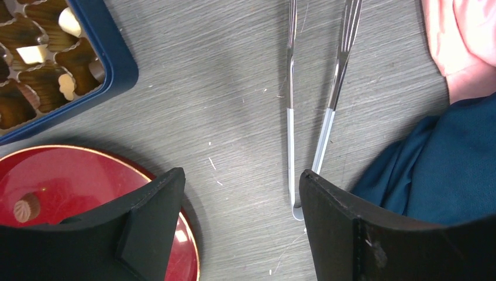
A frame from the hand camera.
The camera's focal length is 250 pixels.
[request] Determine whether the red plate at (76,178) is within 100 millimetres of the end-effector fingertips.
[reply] no
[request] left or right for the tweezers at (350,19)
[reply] right
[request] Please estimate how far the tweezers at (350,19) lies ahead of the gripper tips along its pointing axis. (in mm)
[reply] about 177 millimetres
